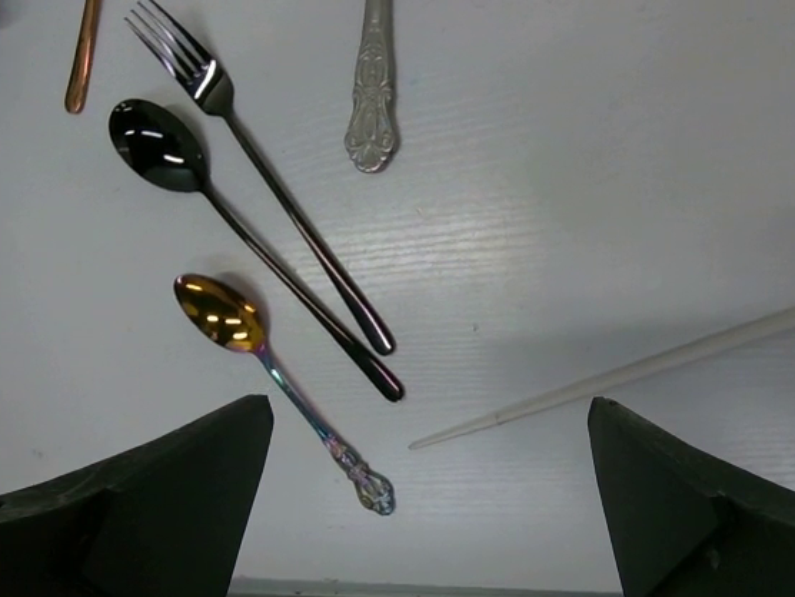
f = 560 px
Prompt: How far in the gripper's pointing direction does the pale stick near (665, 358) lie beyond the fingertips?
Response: 73 millimetres

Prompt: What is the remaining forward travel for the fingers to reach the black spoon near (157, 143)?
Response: 174 millimetres

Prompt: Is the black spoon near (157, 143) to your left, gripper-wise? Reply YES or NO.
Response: YES

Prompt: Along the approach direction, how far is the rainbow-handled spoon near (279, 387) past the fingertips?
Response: 94 millimetres

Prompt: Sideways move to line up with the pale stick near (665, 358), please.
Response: 101 millimetres to the right

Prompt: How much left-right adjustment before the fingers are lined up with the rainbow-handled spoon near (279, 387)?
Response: 87 millimetres to the left

